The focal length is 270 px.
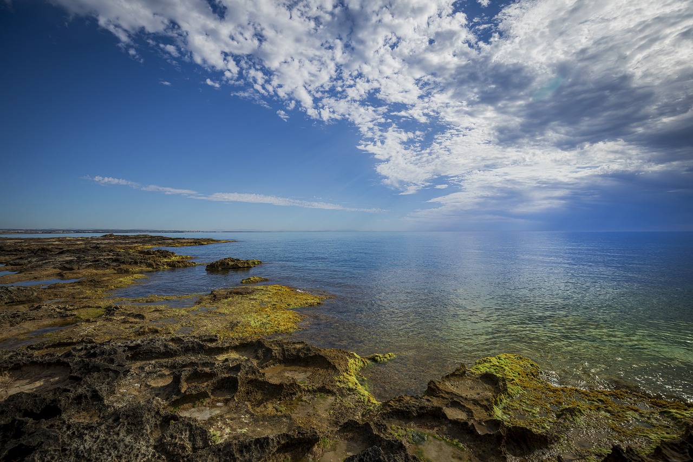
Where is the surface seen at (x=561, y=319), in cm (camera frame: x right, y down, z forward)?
(1380, 567, 1730)

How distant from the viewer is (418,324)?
15.7 meters

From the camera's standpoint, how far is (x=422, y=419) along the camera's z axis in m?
7.10

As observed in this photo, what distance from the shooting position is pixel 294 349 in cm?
1068

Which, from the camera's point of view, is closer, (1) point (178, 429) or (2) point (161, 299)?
(1) point (178, 429)

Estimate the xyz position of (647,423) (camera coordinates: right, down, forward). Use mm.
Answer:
(8412, 5375, 7523)

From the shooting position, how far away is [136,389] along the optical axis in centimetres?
788

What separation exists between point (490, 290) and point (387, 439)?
23.6 m

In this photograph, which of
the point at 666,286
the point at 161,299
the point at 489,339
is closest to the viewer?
the point at 489,339

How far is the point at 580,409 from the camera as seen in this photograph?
25.9 feet

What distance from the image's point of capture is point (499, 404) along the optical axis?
8242mm

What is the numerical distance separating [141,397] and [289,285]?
1924 cm

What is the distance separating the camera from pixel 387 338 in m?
13.6

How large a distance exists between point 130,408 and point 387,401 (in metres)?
6.45

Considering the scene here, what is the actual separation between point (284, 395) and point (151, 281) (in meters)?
26.5

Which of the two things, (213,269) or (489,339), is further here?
(213,269)

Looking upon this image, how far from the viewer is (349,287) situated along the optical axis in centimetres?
2591

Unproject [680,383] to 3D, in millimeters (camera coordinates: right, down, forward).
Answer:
(12243, 5581, 9867)

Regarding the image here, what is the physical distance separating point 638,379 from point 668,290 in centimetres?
2538

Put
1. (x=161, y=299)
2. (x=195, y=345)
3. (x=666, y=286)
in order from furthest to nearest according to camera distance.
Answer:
1. (x=666, y=286)
2. (x=161, y=299)
3. (x=195, y=345)

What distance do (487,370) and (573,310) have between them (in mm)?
14090

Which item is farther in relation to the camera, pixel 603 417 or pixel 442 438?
pixel 603 417

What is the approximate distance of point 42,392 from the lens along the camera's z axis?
7449 millimetres
